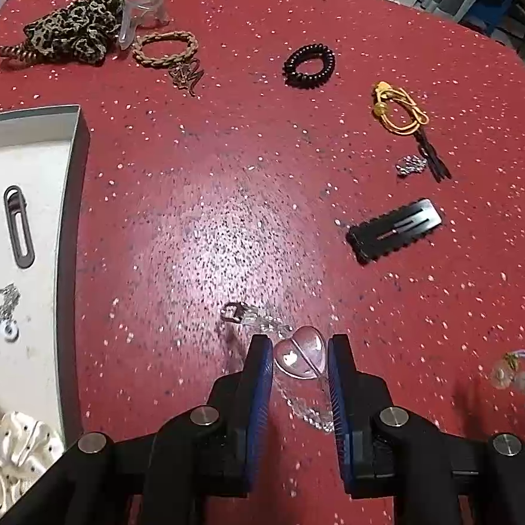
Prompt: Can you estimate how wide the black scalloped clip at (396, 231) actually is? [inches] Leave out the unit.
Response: 1.1

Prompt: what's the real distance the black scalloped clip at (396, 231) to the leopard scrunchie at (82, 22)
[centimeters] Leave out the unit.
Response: 32.9

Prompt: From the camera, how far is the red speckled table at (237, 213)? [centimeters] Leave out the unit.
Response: 25.0

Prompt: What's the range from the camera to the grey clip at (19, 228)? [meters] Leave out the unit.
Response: 0.199

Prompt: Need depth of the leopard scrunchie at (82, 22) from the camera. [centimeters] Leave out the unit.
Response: 24.0

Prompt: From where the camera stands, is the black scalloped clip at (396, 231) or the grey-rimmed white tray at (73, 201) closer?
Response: grey-rimmed white tray

